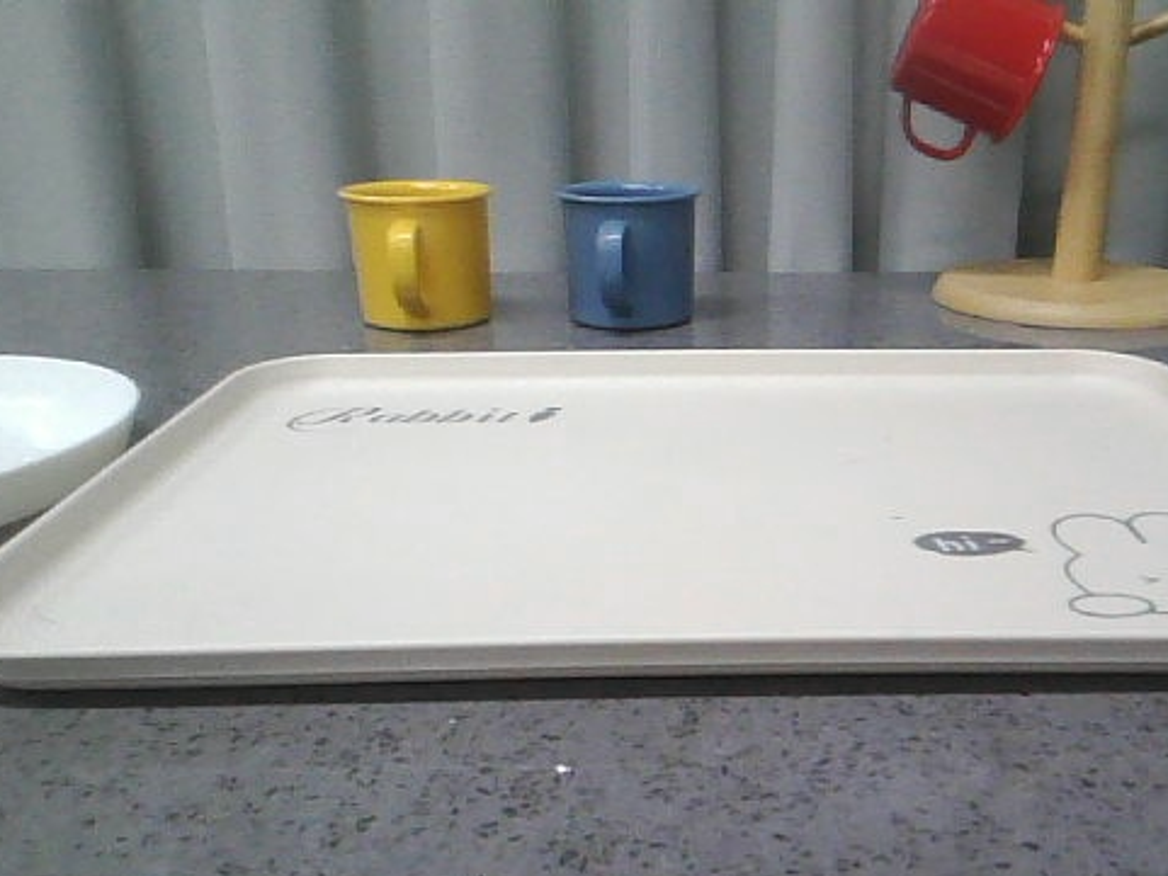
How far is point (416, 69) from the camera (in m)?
0.80
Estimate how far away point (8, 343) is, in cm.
78.8
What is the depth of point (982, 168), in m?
0.75
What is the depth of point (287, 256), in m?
0.77
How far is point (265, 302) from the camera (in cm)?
78.2
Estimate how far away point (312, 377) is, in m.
0.50
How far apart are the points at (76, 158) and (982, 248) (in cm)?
57.6
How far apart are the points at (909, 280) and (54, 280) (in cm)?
55.6
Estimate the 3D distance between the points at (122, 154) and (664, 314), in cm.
41.3
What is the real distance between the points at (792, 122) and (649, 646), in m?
0.56
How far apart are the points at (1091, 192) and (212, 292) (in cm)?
59.2
